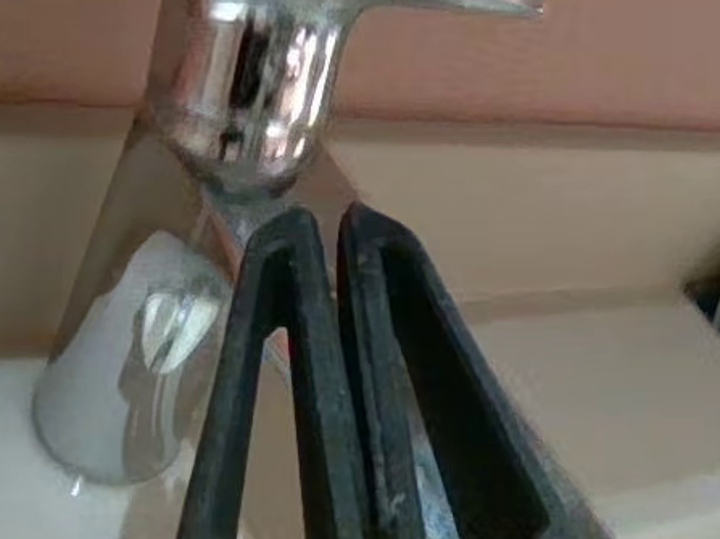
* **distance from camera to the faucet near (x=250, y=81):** 8.6in
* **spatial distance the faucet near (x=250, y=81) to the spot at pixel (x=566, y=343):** 10.4in
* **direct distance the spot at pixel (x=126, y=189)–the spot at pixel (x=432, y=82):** 5.3in
